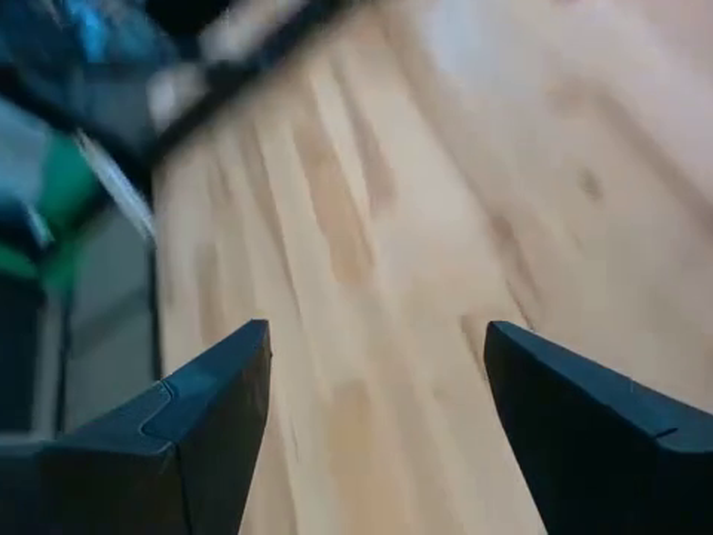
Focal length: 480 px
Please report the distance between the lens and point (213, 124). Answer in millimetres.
661
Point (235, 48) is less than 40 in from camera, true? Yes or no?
Yes
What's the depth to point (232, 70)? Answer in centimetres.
61.5
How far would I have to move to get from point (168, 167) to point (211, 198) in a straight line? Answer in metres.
0.143
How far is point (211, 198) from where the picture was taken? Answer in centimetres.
59.6
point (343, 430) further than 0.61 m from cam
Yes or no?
No
